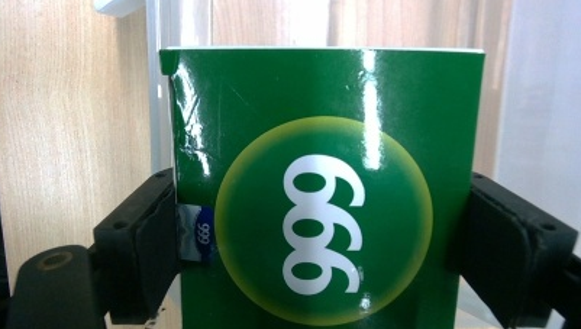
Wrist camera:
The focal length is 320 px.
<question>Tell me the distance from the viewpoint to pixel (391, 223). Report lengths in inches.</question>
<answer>approximately 3.1 inches</answer>
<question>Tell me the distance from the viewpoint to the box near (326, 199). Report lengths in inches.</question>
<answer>approximately 3.0 inches</answer>
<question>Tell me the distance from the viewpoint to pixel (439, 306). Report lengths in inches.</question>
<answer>approximately 3.3 inches</answer>
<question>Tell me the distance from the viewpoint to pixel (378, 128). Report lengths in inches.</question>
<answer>approximately 2.9 inches</answer>
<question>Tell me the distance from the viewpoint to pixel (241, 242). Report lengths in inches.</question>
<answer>approximately 3.1 inches</answer>
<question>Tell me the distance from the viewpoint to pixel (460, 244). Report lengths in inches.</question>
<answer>approximately 3.2 inches</answer>
